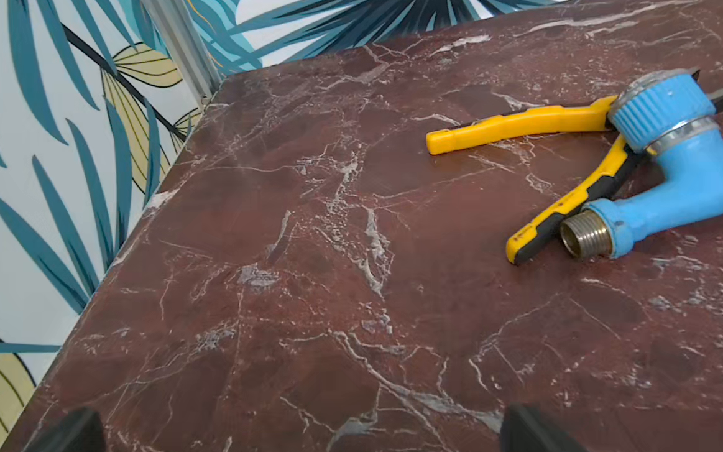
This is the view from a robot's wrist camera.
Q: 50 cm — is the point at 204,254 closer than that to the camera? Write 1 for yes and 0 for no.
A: 1
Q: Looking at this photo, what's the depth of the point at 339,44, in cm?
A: Approximately 49 cm
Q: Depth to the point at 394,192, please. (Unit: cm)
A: Approximately 30 cm
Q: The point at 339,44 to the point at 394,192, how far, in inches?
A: Approximately 10 in
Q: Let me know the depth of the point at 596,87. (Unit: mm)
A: Approximately 325 mm
